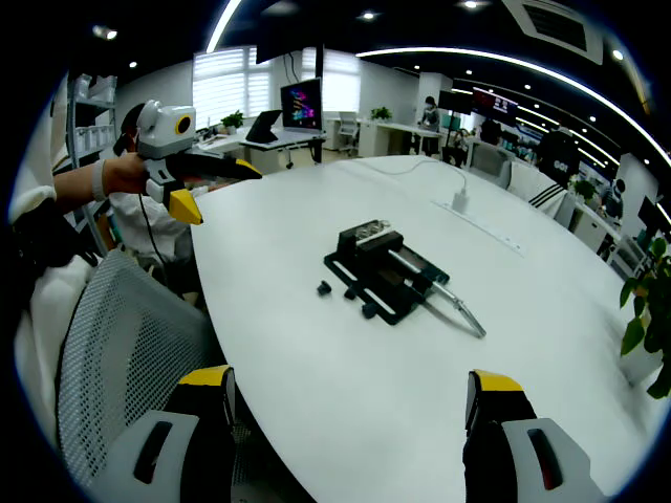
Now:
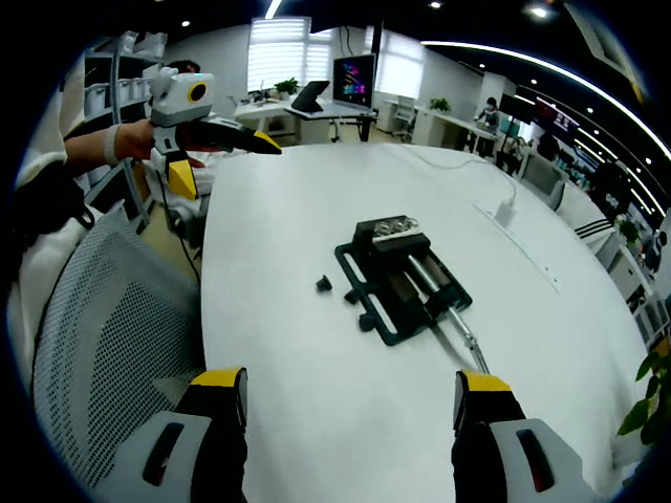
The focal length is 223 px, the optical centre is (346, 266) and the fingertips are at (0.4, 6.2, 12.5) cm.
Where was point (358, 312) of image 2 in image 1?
[359, 304]
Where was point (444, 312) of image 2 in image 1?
[429, 287]
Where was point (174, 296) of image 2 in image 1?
[187, 327]
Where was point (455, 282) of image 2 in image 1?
[431, 264]
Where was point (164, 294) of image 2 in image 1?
[177, 327]
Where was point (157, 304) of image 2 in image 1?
[173, 336]
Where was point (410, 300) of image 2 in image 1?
[399, 284]
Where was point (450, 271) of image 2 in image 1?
[424, 258]
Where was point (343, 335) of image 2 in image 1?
[350, 326]
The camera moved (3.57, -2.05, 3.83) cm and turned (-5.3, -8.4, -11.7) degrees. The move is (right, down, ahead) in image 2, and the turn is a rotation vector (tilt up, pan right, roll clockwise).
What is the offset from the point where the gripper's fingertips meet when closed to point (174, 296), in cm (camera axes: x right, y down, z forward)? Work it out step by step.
Same point in image 1: (187, 327)
Lens distortion: too large to triangulate
Depth by eye ≈ 20.6 cm
Right of the camera ≈ -20.5 cm
Down from the camera ≈ 3.6 cm
From the fingertips = (right, down, depth) - fingertips = (-20.5, 3.6, 20.6) - (0.4, 6.2, 12.5) = (-20.9, -2.6, 8.1) cm
Would closing now pinch that exact spot? no
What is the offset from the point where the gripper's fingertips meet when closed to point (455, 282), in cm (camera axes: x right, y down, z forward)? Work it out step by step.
Same point in image 1: (431, 264)
Lens distortion: too large to triangulate
Depth by eye ≈ 27.9 cm
Right of the camera ≈ 15.0 cm
Down from the camera ≈ 2.2 cm
From the fingertips = (right, down, depth) - fingertips = (15.0, 2.2, 27.9) - (0.4, 6.2, 12.5) = (14.6, -4.0, 15.4) cm
Would closing now pinch that exact spot? no
